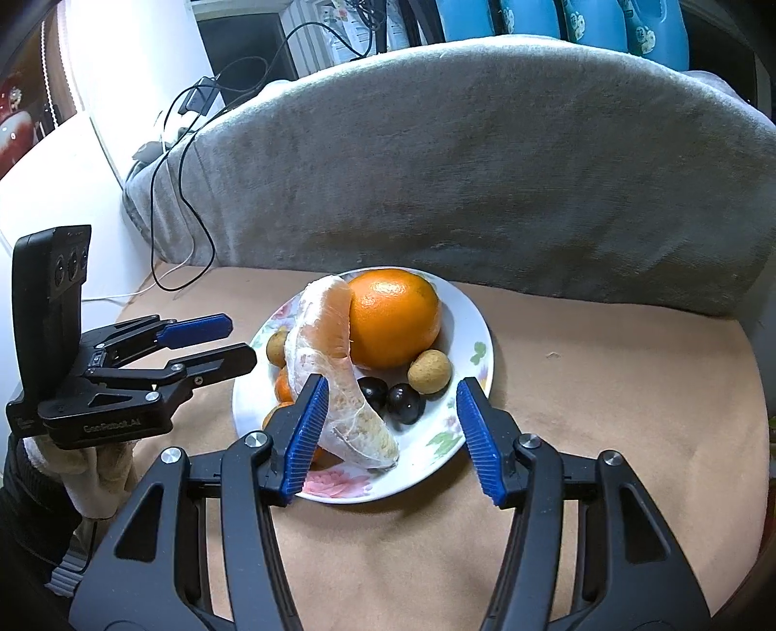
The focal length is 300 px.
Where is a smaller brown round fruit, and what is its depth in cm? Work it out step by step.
Position in the image: (429, 373)
Edge pixels: (414, 388), (446, 356)
Size in pixels = √((446 − 414)² + (388 − 356)²) = 45 px
Actual size ≈ 2.6 cm
Depth = focal length × actual size / size in pixels = 300 × 2.6 / 45 = 17.3 cm
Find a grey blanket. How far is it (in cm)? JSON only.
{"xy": [532, 165], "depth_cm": 15.2}
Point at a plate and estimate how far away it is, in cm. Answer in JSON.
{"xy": [432, 441], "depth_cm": 14.5}
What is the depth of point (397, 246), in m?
0.249
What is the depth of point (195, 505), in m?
0.057
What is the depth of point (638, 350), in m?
0.159
